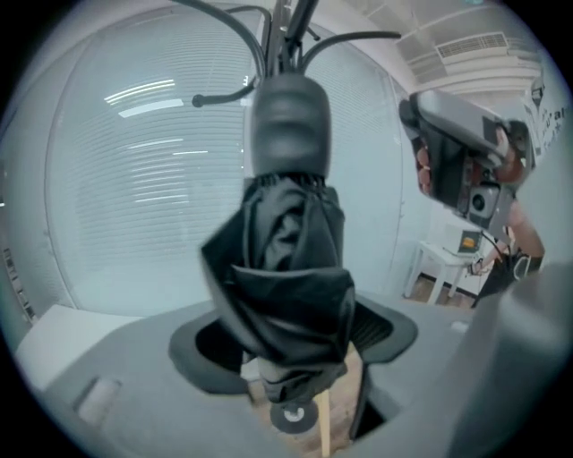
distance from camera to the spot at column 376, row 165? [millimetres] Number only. 829
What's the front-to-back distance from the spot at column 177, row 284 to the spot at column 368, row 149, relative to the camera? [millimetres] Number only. 304
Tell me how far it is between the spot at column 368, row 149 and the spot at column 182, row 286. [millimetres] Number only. 1328
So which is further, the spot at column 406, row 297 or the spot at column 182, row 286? spot at column 406, row 297
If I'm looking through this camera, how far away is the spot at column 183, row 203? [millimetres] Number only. 437
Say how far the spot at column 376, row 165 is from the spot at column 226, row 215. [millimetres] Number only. 1027
